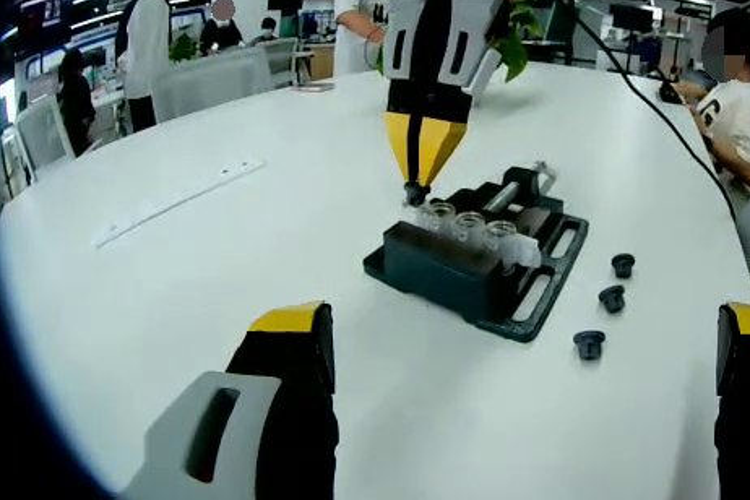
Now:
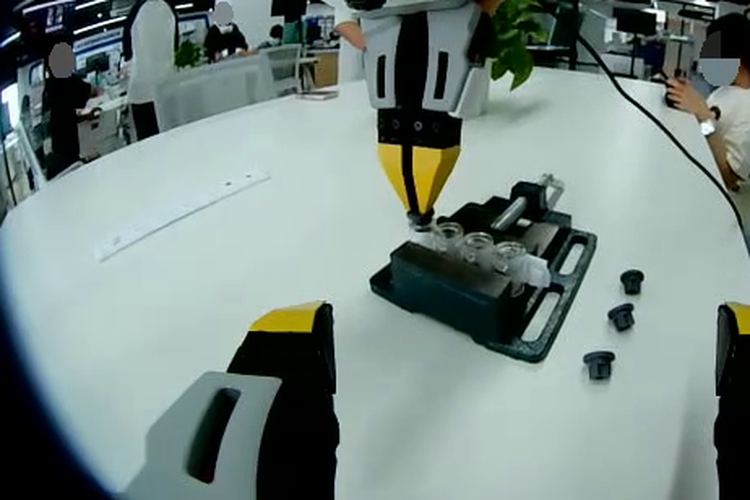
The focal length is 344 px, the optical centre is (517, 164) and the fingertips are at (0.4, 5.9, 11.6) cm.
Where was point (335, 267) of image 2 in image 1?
[330, 255]
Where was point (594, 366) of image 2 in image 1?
[584, 345]
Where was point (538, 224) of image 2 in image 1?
[529, 209]
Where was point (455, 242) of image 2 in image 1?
[447, 221]
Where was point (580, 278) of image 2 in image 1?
[571, 261]
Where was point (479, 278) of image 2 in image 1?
[470, 256]
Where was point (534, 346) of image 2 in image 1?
[525, 326]
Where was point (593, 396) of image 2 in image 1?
[583, 376]
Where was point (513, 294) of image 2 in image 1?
[504, 273]
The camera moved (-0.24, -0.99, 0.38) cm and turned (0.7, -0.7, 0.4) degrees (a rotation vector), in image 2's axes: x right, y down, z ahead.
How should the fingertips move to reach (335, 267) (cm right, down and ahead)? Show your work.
In image 1: (330, 255)
Lens distortion: too large to triangulate
Depth ≈ 25.3 cm
Right of the camera ≈ -15.5 cm
Down from the camera ≈ 8.7 cm
Offset = (right, down, depth) - fingertips = (-15.5, 8.7, 25.3) - (0.4, 5.9, 11.6) = (-15.9, 2.8, 13.7) cm
If I closed now, would that point be between the fingertips? no
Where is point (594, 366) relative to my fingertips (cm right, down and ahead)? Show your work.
In image 1: (584, 345)
Lens distortion: too large to triangulate
Depth ≈ 17.4 cm
Right of the camera ≈ 4.5 cm
Down from the camera ≈ 11.9 cm
Offset = (right, down, depth) - fingertips = (4.5, 11.9, 17.4) - (0.4, 5.9, 11.6) = (4.1, 6.0, 5.8) cm
If I closed now, would that point be between the fingertips? no
